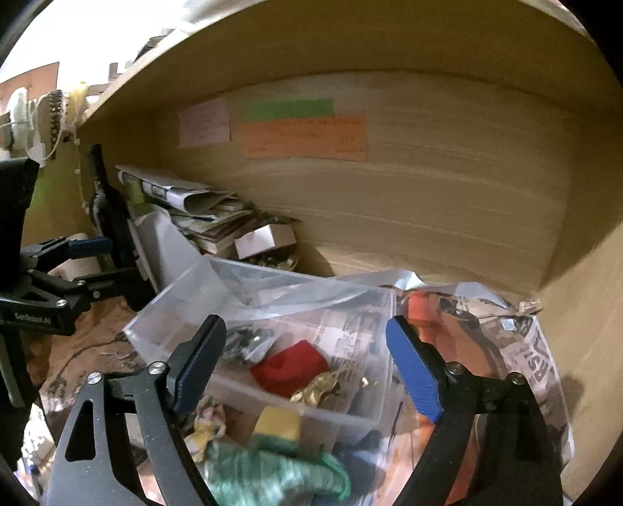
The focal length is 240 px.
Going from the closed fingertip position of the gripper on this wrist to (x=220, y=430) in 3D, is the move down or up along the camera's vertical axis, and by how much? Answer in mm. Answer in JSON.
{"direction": "down", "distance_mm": 105}

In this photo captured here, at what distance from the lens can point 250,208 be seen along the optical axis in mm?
415

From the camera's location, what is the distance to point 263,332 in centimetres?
28.0

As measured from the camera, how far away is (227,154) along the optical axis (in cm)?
39.0

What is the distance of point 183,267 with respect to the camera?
34.3 centimetres

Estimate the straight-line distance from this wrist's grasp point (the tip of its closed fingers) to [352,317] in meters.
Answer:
0.20

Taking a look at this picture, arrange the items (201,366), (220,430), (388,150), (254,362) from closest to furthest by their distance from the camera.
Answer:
(201,366) < (220,430) < (254,362) < (388,150)

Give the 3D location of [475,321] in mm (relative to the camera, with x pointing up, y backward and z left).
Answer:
(-99, -301, -268)

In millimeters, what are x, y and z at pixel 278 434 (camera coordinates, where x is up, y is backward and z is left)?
(-119, -130, 19)

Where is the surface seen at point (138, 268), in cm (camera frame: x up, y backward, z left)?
(-1.7, -32.5, 27.3)

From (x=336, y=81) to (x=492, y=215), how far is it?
278 millimetres

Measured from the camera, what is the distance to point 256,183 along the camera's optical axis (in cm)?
39.4

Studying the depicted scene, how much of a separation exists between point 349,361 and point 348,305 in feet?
0.31

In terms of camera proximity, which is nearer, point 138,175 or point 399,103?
point 399,103

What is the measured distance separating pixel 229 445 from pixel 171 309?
0.578 ft

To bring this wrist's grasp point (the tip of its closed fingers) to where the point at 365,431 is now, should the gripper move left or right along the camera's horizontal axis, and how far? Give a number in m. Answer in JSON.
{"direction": "right", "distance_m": 0.046}

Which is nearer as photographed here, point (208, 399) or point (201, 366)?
point (201, 366)

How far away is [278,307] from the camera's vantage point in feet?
1.09

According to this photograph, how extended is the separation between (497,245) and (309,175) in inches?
11.81

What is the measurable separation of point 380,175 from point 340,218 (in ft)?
0.30

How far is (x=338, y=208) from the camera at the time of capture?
1.159 ft

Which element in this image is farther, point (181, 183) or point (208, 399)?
point (181, 183)

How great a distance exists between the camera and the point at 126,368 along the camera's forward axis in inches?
8.92

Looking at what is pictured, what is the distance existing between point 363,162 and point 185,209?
0.26 meters

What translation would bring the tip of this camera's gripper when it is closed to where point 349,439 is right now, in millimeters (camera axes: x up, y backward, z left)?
(-124, -37, -38)

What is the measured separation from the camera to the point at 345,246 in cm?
37.7

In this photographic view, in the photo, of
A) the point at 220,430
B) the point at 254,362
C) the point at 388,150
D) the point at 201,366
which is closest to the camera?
the point at 201,366
